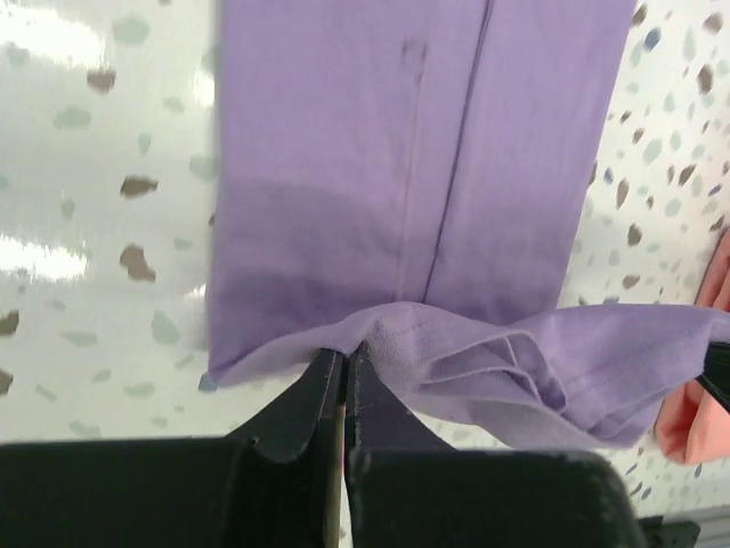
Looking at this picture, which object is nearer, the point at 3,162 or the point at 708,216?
the point at 3,162

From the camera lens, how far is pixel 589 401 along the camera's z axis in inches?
8.29

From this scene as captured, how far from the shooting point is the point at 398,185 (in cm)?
25.0

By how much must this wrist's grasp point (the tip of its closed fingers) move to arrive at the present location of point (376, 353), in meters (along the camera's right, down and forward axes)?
(0.010, 0.001, 0.004)

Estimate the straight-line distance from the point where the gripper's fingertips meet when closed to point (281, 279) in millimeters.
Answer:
97

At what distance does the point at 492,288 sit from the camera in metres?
0.30

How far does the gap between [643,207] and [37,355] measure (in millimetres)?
401

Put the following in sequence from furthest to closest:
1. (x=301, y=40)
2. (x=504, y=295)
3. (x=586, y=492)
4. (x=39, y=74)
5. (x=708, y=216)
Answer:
1. (x=708, y=216)
2. (x=504, y=295)
3. (x=301, y=40)
4. (x=39, y=74)
5. (x=586, y=492)

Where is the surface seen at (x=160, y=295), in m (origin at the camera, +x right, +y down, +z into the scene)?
(-0.103, 0.008, 0.214)

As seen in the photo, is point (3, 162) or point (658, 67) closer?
point (3, 162)

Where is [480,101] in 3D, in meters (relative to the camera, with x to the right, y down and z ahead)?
(0.064, -0.103, 0.259)

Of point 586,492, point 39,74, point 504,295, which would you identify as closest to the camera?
point 586,492

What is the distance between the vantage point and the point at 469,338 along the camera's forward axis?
17.2 centimetres

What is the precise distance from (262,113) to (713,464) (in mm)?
613

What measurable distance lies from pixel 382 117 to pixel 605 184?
18.4 cm

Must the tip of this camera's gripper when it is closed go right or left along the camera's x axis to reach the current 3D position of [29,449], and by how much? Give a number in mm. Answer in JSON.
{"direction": "left", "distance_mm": 18}

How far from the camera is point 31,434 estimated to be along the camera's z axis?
20.6 centimetres

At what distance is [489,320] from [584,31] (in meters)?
0.19

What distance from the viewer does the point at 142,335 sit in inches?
8.47

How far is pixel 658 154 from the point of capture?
1.099ft

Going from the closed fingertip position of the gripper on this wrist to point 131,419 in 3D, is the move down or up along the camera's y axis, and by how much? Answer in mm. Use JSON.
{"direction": "down", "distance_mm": 48}

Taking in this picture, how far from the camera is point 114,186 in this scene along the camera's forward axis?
0.637ft

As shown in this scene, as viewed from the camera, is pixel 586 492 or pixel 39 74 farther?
pixel 39 74

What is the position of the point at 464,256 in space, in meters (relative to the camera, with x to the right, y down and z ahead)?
(0.058, -0.013, 0.280)

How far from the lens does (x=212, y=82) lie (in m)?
0.20

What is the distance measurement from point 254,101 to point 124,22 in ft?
0.19

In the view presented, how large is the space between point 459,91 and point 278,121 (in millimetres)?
106
